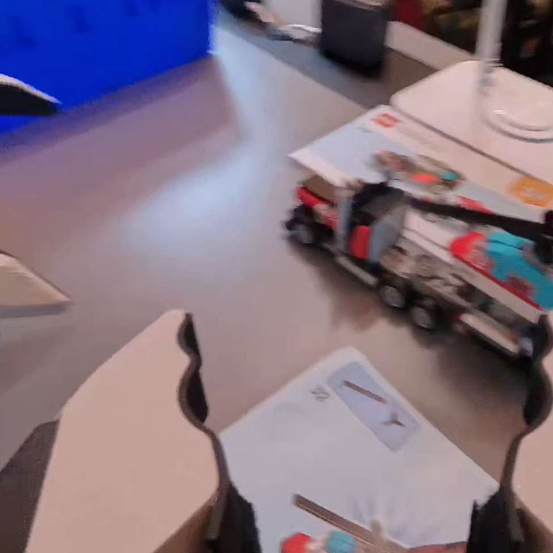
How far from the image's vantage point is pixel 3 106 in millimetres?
252

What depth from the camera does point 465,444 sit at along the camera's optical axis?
217 millimetres

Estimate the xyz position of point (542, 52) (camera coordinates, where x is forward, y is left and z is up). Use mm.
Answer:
(1745, -1063, 877)

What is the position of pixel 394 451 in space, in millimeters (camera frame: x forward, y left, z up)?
(217, -61, -90)

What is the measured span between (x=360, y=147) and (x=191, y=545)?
38.7 centimetres

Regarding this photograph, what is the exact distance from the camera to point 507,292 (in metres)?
0.216

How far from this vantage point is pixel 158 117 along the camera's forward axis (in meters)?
0.457

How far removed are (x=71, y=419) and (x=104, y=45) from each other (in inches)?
17.23

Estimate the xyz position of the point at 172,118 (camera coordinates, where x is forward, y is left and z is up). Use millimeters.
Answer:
(455, 82, 134)

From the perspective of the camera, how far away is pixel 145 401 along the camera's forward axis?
0.094 metres

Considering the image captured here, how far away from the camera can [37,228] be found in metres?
0.357

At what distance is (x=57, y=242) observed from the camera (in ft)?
1.137

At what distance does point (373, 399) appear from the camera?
0.239m

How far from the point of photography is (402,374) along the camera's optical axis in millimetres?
250
